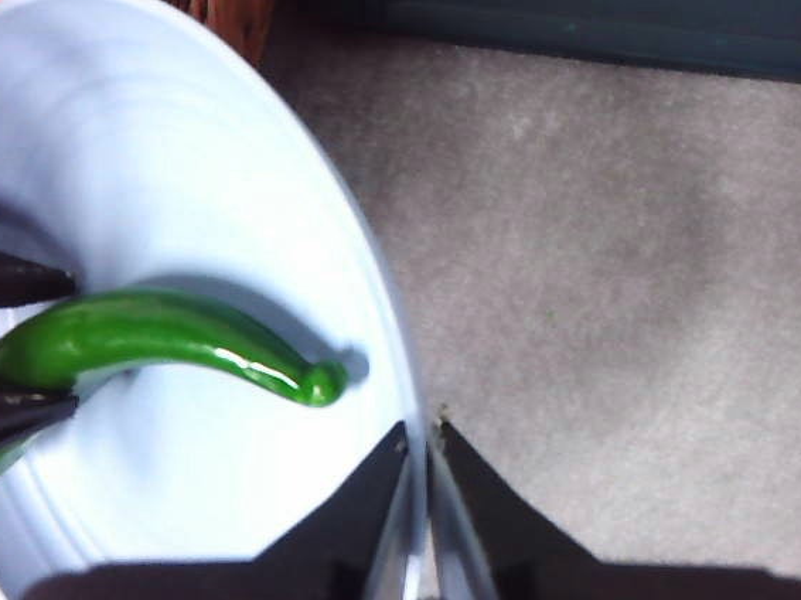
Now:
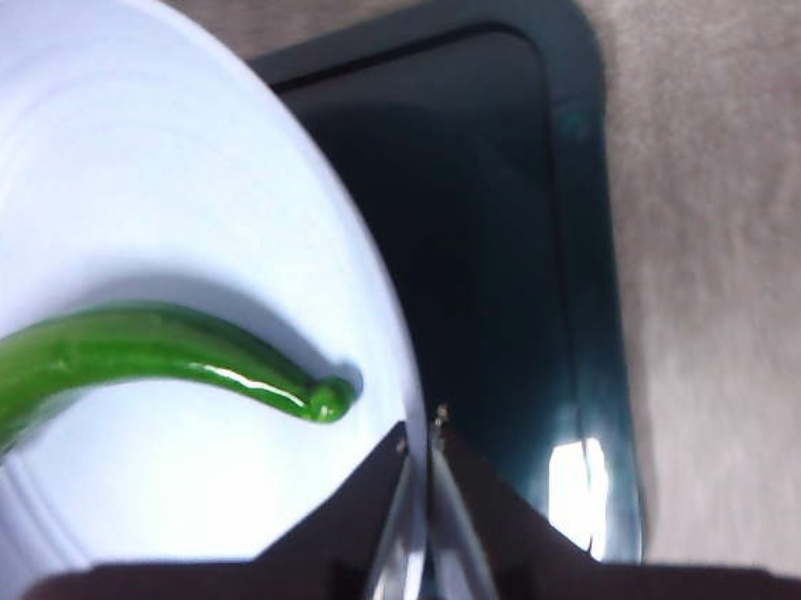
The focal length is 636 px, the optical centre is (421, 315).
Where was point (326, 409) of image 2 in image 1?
moved
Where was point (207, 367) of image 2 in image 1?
moved
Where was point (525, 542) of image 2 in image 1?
on the gripper
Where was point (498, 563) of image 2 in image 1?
on the gripper
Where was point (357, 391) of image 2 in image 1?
moved
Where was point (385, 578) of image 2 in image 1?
moved
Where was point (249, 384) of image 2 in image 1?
moved
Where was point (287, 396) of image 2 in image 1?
moved
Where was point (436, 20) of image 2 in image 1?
out of view
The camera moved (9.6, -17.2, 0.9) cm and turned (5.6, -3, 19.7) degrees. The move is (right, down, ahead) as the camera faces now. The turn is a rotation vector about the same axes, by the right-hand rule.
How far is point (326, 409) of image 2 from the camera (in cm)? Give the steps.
Same point in image 1: it moved, so can't triangulate
Depth ≈ 15.2 cm
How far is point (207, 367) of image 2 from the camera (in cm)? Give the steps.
Same point in image 1: it moved, so can't triangulate
Depth ≈ 16.2 cm
